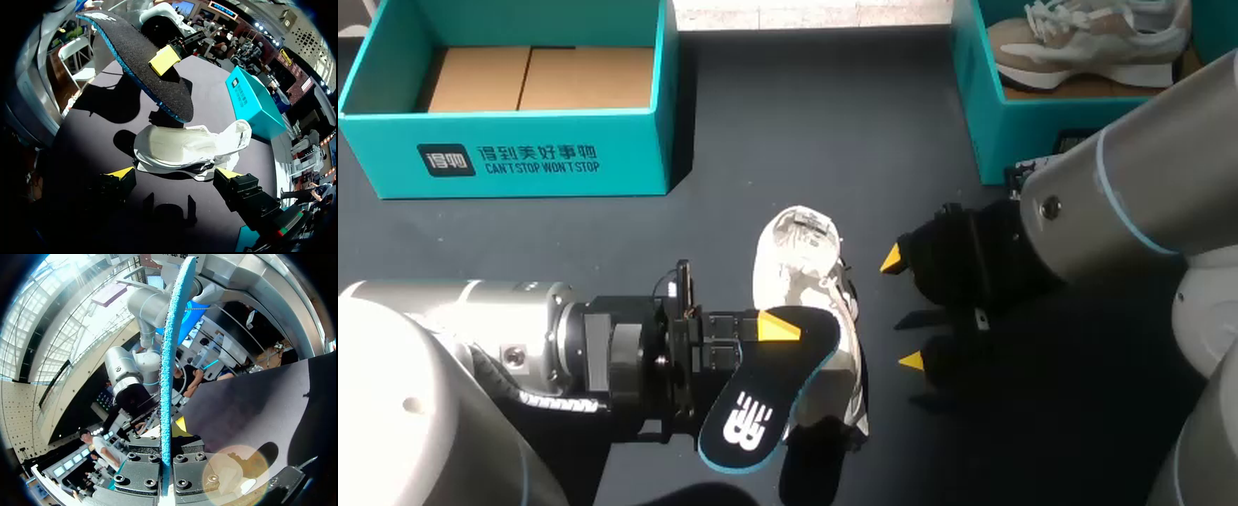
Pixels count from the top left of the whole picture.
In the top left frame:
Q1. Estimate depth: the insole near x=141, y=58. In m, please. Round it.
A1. 0.09

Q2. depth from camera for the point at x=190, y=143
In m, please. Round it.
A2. 0.23

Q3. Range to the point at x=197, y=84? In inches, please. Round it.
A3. 19

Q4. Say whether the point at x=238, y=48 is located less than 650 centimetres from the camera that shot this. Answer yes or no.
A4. Yes

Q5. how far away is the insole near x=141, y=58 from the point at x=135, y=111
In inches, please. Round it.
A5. 9

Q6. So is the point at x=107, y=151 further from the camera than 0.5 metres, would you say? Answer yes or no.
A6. No

